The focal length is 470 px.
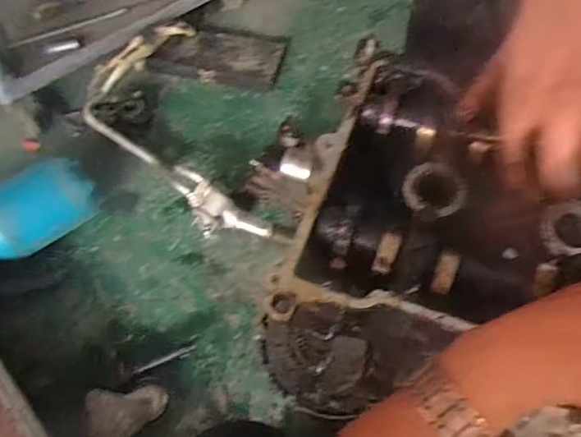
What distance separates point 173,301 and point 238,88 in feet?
1.805

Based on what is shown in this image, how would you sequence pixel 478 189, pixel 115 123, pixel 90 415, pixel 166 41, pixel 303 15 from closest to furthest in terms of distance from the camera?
pixel 478 189, pixel 90 415, pixel 115 123, pixel 166 41, pixel 303 15

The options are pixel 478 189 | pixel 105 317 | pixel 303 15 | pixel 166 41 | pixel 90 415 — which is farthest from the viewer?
pixel 303 15

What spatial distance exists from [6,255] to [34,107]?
351 mm

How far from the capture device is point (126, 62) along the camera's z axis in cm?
103.0

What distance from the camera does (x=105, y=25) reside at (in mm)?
1064

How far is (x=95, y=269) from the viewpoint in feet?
2.862

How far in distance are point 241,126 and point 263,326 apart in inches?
19.81

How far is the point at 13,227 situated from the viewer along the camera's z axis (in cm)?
81.9

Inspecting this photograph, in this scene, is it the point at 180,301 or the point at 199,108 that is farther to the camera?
the point at 199,108

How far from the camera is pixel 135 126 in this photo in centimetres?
101.2

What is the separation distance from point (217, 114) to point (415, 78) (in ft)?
2.607

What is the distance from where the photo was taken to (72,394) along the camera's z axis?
0.690 m

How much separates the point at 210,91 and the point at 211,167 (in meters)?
0.223

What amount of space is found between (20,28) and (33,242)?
1.706 ft

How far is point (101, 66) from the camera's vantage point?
0.992 meters

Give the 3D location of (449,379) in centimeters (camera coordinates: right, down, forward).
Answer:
(7.1, 7.1, 20.9)

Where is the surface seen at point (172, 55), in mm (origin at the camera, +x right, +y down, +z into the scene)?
(-286, -395, 1143)

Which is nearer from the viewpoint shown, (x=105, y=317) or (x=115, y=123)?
(x=105, y=317)

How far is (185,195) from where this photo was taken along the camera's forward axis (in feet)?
2.928

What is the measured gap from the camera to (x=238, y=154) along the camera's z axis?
3.429ft

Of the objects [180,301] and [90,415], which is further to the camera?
[180,301]

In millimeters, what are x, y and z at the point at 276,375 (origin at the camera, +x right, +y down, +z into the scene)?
(-22, 251, 753)
